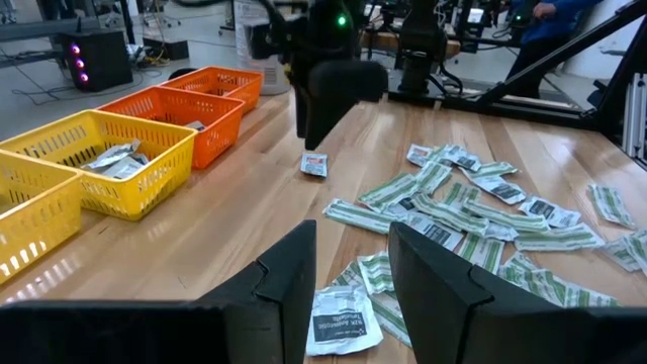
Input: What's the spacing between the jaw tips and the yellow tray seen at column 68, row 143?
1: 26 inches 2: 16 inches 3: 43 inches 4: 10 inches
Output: 2
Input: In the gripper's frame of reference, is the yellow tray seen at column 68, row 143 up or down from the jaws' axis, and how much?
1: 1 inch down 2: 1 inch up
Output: 1
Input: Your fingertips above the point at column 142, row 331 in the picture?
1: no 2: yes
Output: 2
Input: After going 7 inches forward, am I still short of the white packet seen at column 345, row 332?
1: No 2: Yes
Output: 1
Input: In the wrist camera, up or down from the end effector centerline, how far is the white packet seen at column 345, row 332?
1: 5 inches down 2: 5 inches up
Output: 1
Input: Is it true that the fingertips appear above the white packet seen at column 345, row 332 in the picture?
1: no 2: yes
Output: 2
